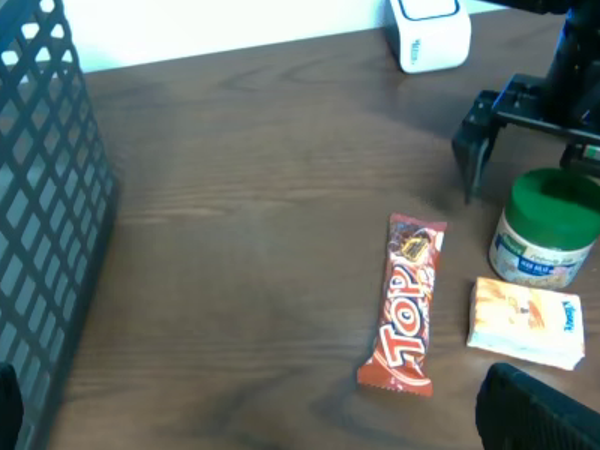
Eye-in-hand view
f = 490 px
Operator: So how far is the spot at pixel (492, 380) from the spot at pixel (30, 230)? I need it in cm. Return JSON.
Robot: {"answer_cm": 31.3}
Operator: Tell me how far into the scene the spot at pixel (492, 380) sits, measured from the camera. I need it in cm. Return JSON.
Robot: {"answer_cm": 9.5}
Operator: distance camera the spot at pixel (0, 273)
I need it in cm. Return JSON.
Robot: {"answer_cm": 28.1}
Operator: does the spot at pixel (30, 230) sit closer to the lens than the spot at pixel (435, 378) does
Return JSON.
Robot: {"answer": true}
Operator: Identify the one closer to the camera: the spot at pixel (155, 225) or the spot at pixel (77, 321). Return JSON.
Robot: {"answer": "spot at pixel (77, 321)"}
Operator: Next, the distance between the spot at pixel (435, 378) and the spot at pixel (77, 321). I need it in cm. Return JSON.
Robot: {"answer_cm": 29.7}
